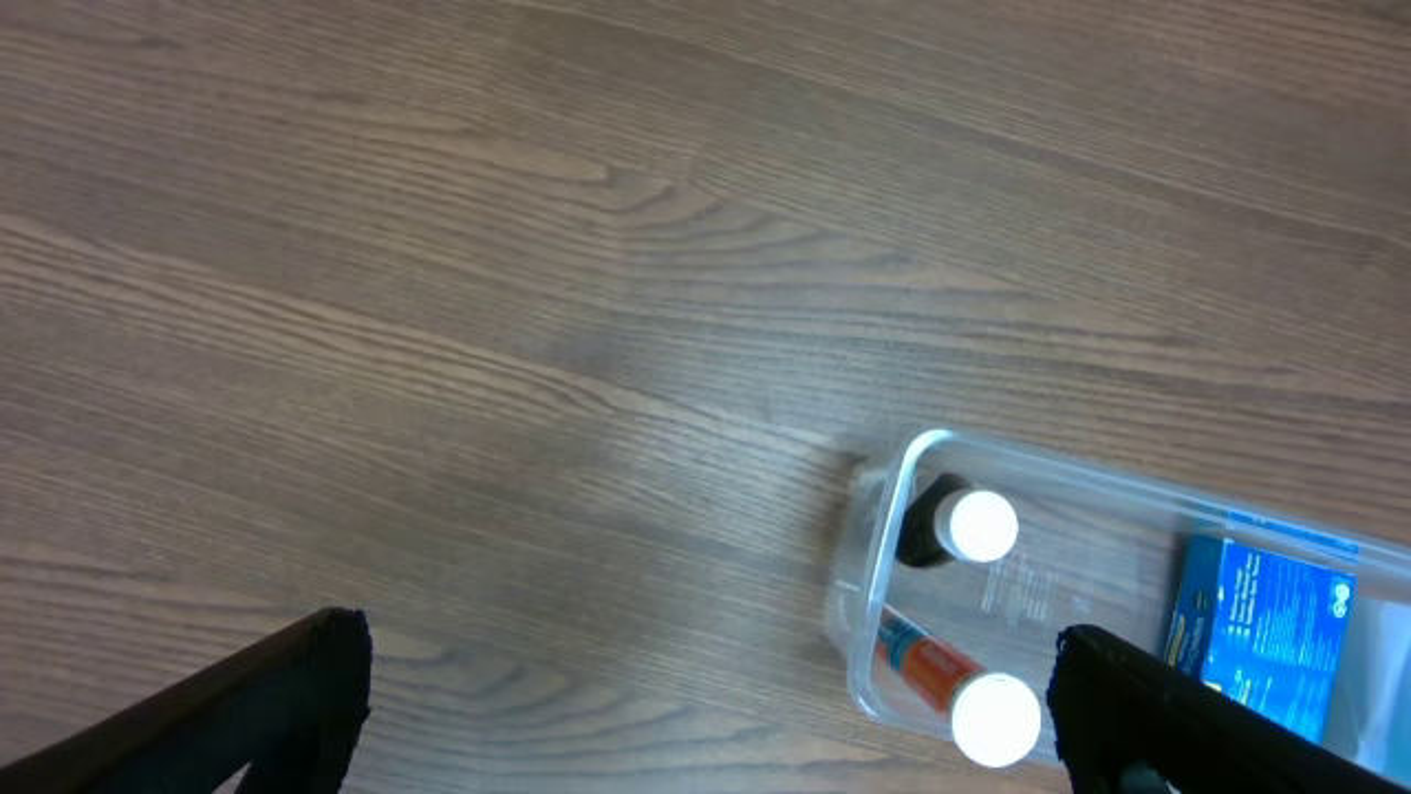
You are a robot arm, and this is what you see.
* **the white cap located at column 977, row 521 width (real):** 3.3 centimeters.
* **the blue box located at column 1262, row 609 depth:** 38.8 centimeters.
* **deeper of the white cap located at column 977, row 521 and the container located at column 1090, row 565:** The container.
